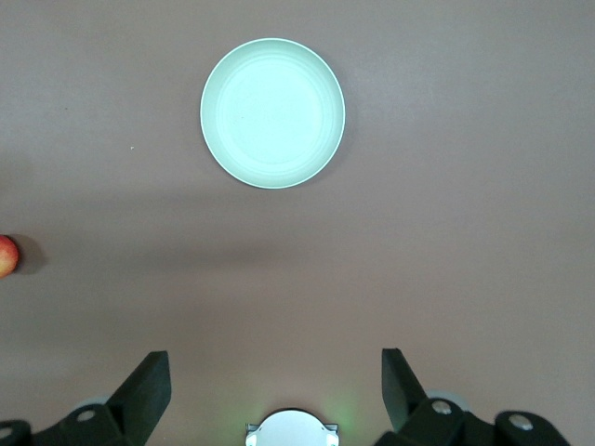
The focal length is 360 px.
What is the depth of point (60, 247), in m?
0.639
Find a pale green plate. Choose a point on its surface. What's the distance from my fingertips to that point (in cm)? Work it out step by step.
Where the fingertips would meet: at (276, 355), depth ≈ 16.4 cm
Pale green plate: at (271, 104), depth ≈ 56.9 cm
Forward = object depth − fingertip depth = 56.9 − 16.4 = 40.5 cm
Right of the fingertips ≈ -3.3 cm
Down from the fingertips ≈ -25.0 cm
Total distance = √(forward² + right² + down²) = √(40.5² + (-3.3)² + (-25.0)²) = 47.7 cm
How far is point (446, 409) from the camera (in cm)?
10.1
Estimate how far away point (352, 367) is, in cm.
68.5
